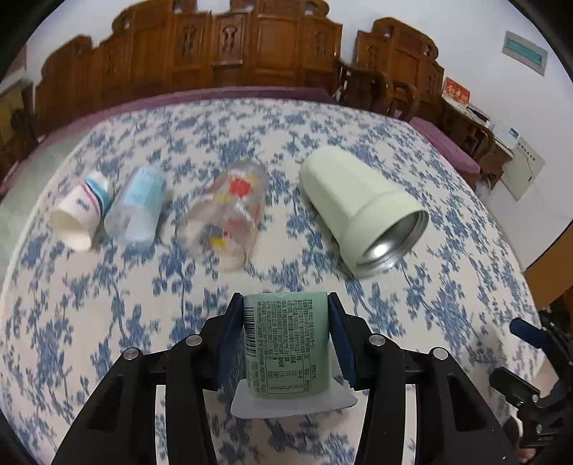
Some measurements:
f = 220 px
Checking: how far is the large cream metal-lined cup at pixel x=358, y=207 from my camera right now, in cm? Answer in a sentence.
In camera coordinates, the large cream metal-lined cup at pixel x=358, y=207 has a depth of 17.2 centimeters.
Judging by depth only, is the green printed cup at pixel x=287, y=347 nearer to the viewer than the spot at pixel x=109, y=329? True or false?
True.
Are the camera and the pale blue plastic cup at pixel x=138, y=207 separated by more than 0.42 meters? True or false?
False.
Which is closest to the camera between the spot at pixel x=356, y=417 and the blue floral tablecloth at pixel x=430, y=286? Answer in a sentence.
Of the spot at pixel x=356, y=417 and the blue floral tablecloth at pixel x=430, y=286, the camera is closer to the spot at pixel x=356, y=417.
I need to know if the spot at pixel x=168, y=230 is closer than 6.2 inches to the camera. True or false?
False.
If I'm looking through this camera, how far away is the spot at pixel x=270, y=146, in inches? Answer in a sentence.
The spot at pixel x=270, y=146 lies at roughly 13.5 inches from the camera.
